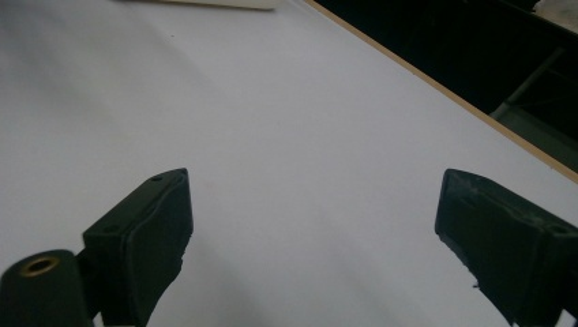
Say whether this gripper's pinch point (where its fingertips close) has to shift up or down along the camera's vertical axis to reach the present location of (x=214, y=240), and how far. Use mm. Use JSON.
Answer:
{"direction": "down", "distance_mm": 30}

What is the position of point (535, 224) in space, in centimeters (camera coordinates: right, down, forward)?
(5.3, 1.3, 6.3)

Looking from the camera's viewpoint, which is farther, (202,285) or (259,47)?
(259,47)

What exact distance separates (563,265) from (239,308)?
4.45 inches

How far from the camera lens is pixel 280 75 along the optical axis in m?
0.294

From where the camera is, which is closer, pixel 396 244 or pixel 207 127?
pixel 396 244

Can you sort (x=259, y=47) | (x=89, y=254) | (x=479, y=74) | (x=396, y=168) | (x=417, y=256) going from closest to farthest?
(x=89, y=254), (x=417, y=256), (x=396, y=168), (x=259, y=47), (x=479, y=74)

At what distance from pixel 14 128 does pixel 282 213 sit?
153mm

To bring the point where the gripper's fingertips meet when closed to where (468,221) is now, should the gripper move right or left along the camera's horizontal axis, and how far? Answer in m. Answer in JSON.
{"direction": "right", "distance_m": 0.042}

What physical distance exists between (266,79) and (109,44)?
0.134 m

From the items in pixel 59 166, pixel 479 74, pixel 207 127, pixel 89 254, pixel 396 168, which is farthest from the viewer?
pixel 479 74

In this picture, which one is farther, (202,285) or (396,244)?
(396,244)

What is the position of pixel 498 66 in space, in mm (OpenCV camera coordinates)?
(951, -445, 1324)

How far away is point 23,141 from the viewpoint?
15.5 cm

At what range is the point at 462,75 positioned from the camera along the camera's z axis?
1.402 metres

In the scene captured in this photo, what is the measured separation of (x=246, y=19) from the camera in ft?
1.215

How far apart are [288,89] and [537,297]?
0.802 ft

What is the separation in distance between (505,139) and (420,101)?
0.368 ft

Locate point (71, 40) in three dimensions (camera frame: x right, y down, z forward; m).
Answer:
(-0.170, -0.098, 0.231)

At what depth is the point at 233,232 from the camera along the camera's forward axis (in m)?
0.156

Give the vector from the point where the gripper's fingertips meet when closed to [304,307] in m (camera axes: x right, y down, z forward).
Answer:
(-0.001, 0.059, 0.027)

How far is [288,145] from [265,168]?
0.033 meters

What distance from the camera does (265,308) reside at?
133 millimetres

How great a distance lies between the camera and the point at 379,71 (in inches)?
15.17

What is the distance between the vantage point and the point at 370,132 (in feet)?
0.885

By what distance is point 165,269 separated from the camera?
76 mm

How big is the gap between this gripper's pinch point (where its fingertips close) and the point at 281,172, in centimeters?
8.7
